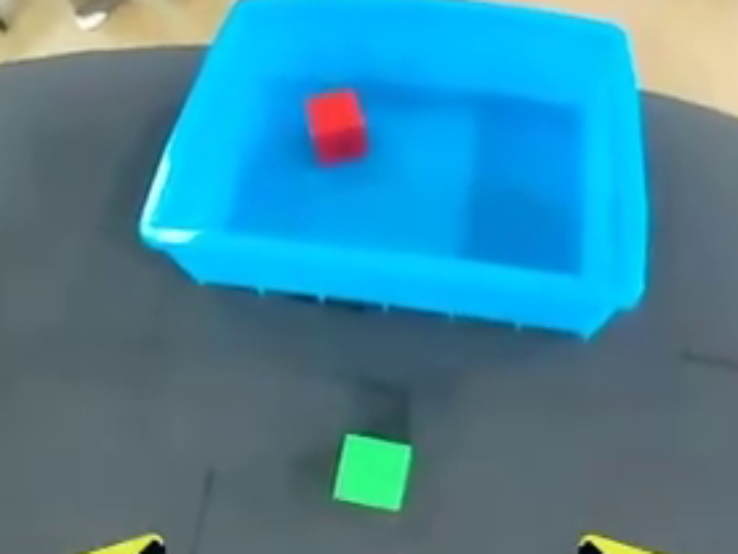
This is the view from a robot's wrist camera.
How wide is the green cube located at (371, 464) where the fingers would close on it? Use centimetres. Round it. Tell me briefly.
Around 3 centimetres across.
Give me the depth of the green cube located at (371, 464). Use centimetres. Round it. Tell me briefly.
Approximately 25 centimetres.
